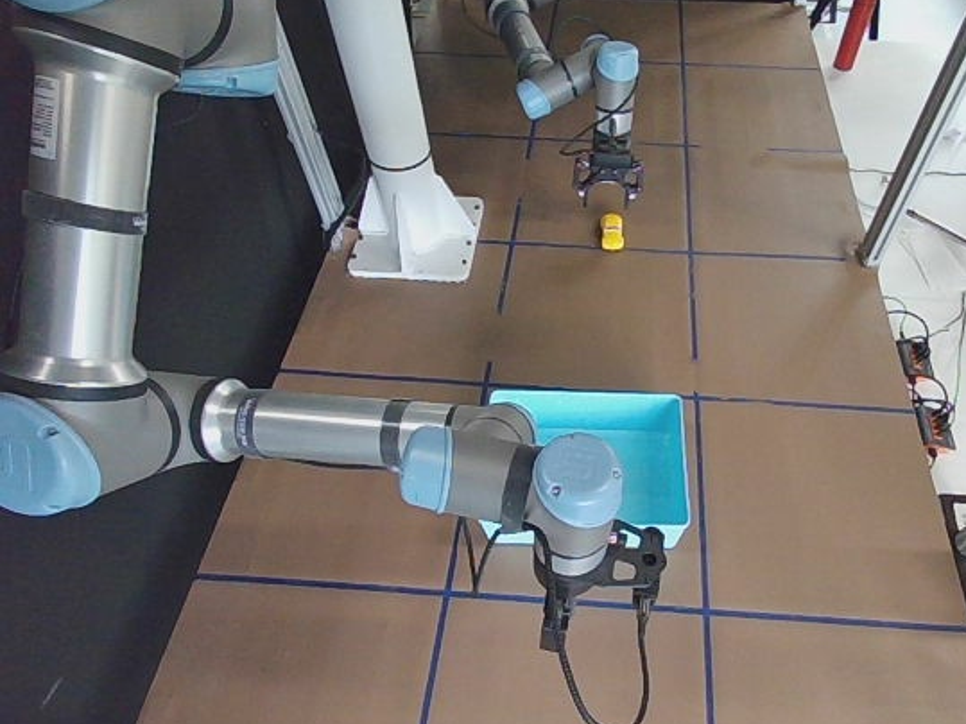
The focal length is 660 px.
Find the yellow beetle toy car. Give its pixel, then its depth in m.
(612, 223), 1.474 m
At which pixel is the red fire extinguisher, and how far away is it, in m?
(846, 56), 2.090 m
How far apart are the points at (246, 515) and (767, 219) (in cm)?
124.2
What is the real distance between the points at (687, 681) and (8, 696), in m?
0.86
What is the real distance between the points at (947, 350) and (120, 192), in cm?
148.4
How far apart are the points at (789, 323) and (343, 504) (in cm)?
92.3
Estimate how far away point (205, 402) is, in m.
0.71
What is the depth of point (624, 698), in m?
0.94
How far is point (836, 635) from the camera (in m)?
0.99
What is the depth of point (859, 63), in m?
2.12
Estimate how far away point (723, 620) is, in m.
1.00
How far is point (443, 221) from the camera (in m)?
1.43
